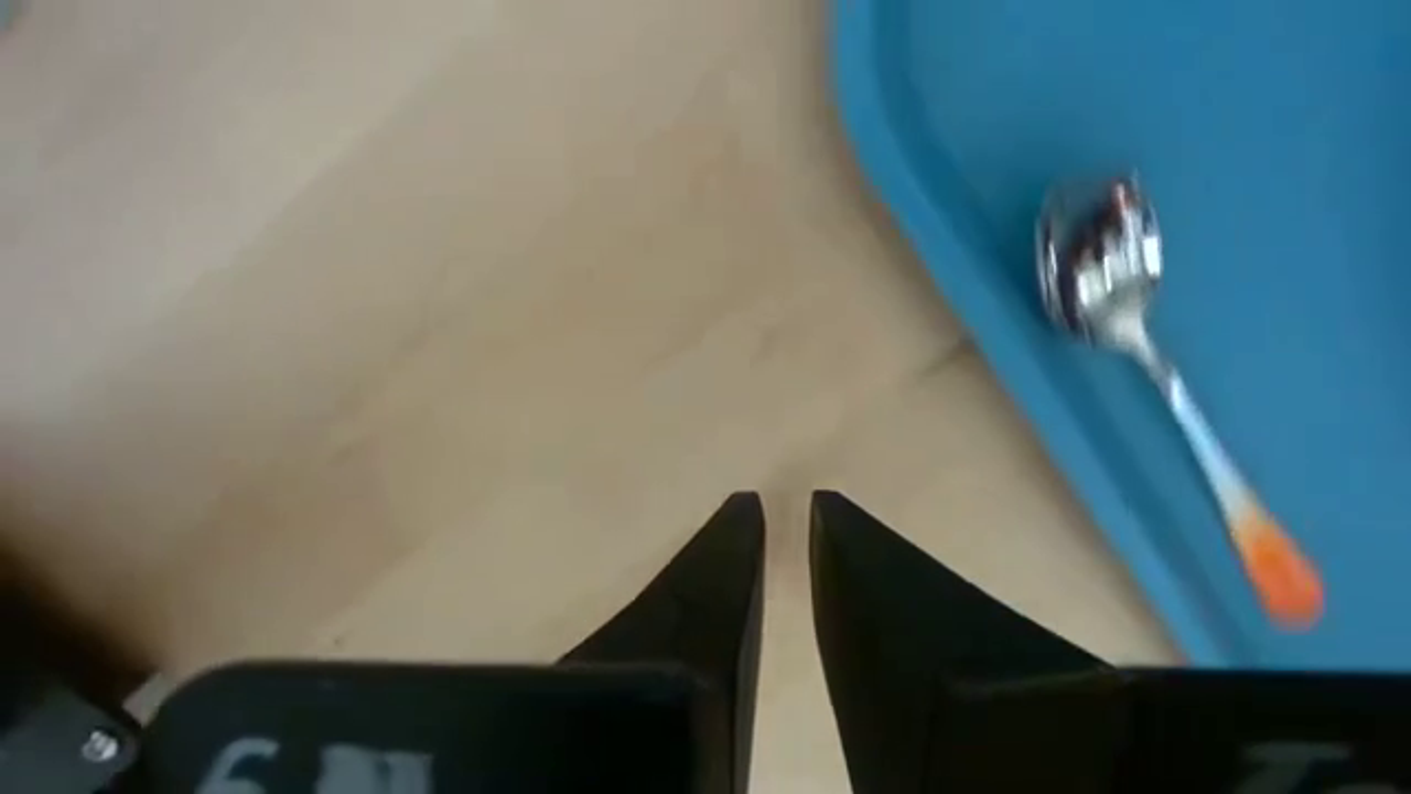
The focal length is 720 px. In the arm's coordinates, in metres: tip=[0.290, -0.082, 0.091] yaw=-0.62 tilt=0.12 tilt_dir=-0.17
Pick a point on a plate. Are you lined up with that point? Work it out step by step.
Plate: at (1010, 95)
Going straight down, the gripper lands at: (709, 363)
Gap right in the picture: about 0.080 m
Gap up in the picture: about 0.073 m
Picture right, in the arm's axes = (cos(yaw), sin(yaw)) = (cos(-0.62), sin(-0.62)) = (0.814, -0.581)
Picture up, in the arm's axes = (-sin(yaw), cos(yaw)) = (0.581, 0.814)
Move = gap right * picture right + gap up * picture up = 0.080 * (0.814, -0.581) + 0.073 * (0.581, 0.814) = (0.108, 0.013) m
Target = tip + move = (0.290, -0.082) + (0.108, 0.013) = (0.398, -0.069) m
Length of the move = sqrt(0.108^2 + 0.013^2) = 0.109 m
Lined up (within 0.02 m)? 0.109 >= 0.02, so no
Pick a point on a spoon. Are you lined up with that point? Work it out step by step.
Spoon: at (1099, 241)
Going straight down, the gripper lands at: (709, 363)
Gap right in the picture: about 0.101 m
Gap up in the picture: about 0.036 m
Picture right, in the arm's axes = (cos(yaw), sin(yaw)) = (cos(-0.62), sin(-0.62)) = (0.814, -0.581)
Picture up, in the arm's axes = (-sin(yaw), cos(yaw)) = (0.581, 0.814)
Move = gap right * picture right + gap up * picture up = 0.101 * (0.814, -0.581) + 0.036 * (0.581, 0.814) = (0.103, -0.029) m
Target = tip + move = (0.290, -0.082) + (0.103, -0.029) = (0.393, -0.111) m
Length of the move = sqrt(0.103^2 + (-0.029)^2) = 0.107 m
Lined up (within 0.02 m)? 0.107 >= 0.02, so no
